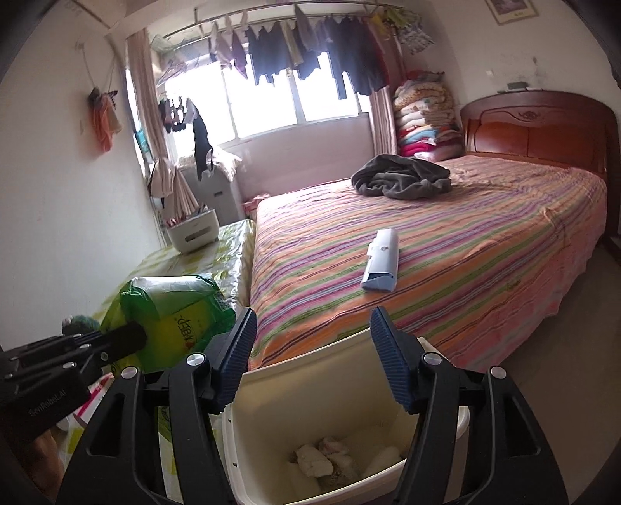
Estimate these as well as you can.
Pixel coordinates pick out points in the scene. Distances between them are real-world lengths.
* **distance from the spot at pixel (x=453, y=157) to the spot at pixel (x=308, y=115):** 173 cm
* **estimated 3D distance, the spot at pixel (x=396, y=66) to the spot at pixel (x=394, y=299):** 336 cm
* **nearer item, the spot at pixel (x=394, y=299) vs the spot at pixel (x=396, y=66):** The spot at pixel (x=394, y=299)
* **measured depth of the spot at pixel (x=297, y=316):** 34 cm
* **depth excess of the spot at pixel (x=453, y=157) over the spot at pixel (x=151, y=111):** 70 cm
* **relative depth the spot at pixel (x=308, y=115) wrt the spot at pixel (x=435, y=320):** 220 cm
